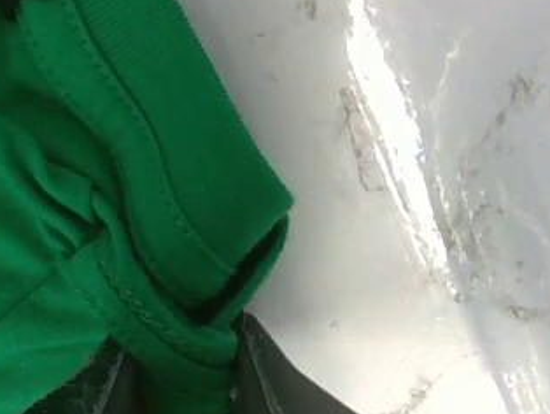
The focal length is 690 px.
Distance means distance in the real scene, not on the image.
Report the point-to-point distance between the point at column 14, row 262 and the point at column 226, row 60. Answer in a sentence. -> The distance of the point at column 14, row 262 from the point at column 226, row 60 is about 62mm.
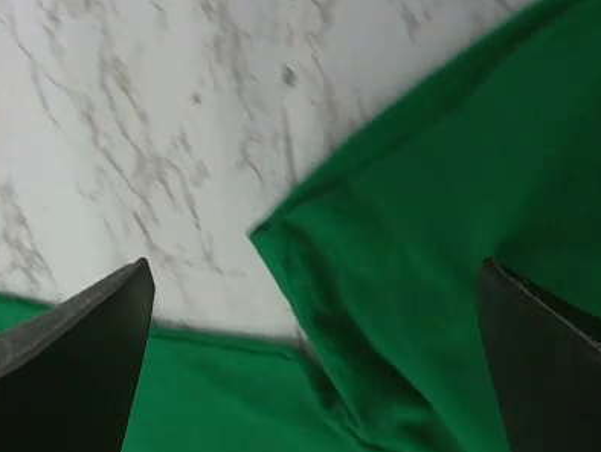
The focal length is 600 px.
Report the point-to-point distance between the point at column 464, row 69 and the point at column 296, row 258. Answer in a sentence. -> The distance of the point at column 464, row 69 from the point at column 296, row 258 is about 77mm.
